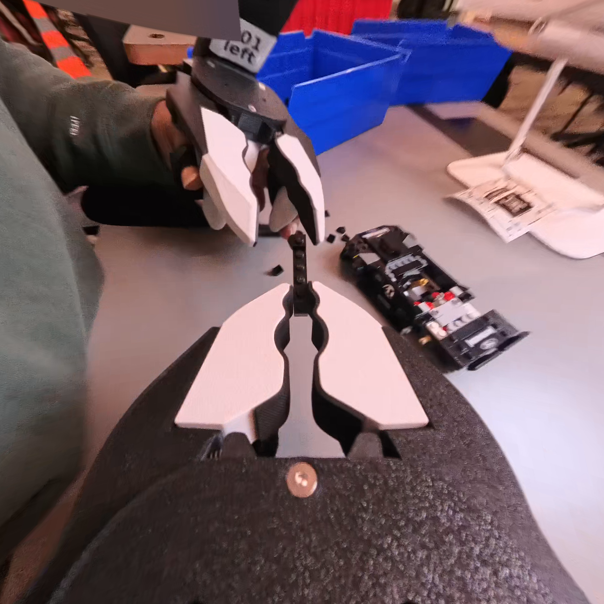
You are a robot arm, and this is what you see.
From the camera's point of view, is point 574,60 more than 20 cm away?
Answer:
Yep.
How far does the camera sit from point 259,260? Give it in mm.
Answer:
269 mm.
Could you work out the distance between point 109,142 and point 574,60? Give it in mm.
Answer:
474 mm.
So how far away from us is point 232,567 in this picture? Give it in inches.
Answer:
1.6 in.
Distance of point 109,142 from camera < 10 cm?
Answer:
Nope.
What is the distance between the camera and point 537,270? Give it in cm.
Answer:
27.9 cm.
